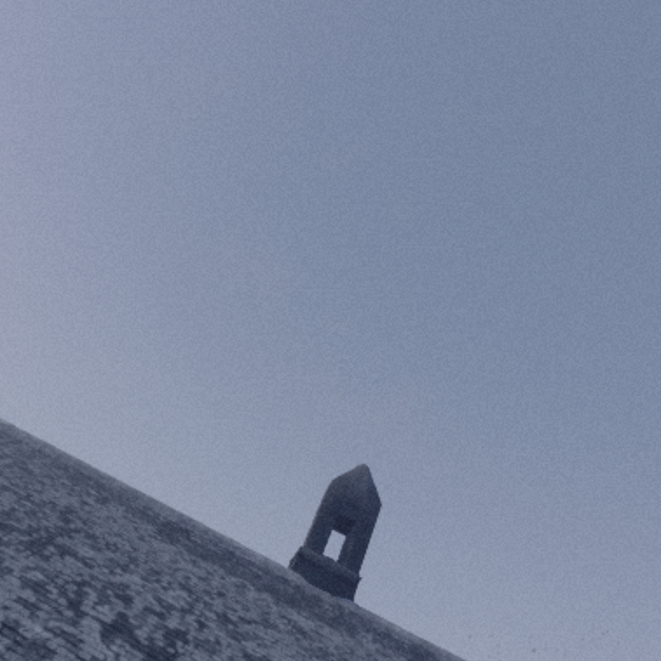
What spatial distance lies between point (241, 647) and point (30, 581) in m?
4.38

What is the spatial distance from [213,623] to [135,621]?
1823 mm

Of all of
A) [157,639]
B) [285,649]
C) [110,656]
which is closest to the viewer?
[110,656]

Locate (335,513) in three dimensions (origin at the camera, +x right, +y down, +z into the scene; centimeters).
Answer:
(10, 537, 1677)

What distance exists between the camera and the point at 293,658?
484 inches

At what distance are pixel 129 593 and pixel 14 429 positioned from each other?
6.95m

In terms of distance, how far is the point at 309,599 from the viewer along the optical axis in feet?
48.8

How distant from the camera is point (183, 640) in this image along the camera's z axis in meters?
11.1

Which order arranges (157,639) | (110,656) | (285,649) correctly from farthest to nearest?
(285,649)
(157,639)
(110,656)

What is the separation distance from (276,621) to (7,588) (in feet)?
19.5

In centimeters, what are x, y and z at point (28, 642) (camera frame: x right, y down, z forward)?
(-495, 508, 921)

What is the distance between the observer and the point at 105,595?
1121 centimetres

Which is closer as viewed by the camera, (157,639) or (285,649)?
(157,639)

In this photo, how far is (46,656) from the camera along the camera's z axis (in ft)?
29.9

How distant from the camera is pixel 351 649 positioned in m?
13.8

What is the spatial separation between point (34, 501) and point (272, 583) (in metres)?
6.27

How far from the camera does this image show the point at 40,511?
1286cm

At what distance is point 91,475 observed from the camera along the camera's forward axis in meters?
15.5

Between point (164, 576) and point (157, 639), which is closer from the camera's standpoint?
point (157, 639)

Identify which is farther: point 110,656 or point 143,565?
point 143,565

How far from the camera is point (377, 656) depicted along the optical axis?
1403 centimetres

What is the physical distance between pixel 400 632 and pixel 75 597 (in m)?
8.47

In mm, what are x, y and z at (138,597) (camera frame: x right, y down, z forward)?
(-3991, 5482, 11672)
